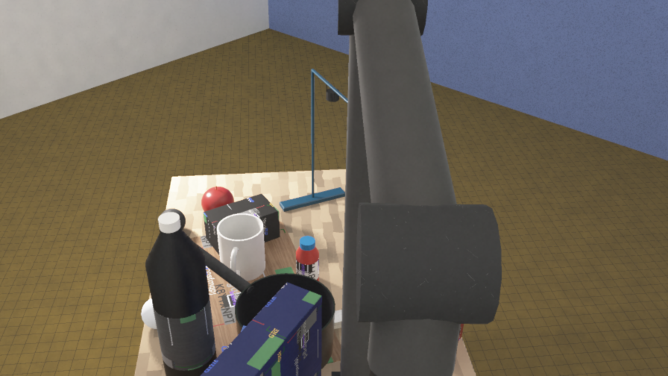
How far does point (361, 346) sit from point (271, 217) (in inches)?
25.10

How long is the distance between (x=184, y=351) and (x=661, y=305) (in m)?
1.750

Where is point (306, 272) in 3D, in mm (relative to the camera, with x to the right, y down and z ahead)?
(-53, 164, 1249)

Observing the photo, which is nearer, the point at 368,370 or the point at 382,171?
the point at 382,171

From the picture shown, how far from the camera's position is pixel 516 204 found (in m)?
2.639

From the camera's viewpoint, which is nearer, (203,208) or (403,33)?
(403,33)

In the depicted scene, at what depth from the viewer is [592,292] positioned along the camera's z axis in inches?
86.63

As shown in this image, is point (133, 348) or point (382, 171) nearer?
point (382, 171)

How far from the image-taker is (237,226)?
4.317ft

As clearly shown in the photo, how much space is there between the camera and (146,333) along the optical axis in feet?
3.822

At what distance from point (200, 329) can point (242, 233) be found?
34.3cm

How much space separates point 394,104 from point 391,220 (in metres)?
0.112

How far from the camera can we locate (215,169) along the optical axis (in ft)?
9.301

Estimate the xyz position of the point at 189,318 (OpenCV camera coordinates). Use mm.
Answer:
(-221, 200, 987)

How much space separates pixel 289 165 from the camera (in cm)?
287.7

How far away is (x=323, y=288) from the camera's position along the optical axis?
1138mm

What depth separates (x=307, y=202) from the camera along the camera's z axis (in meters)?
1.507
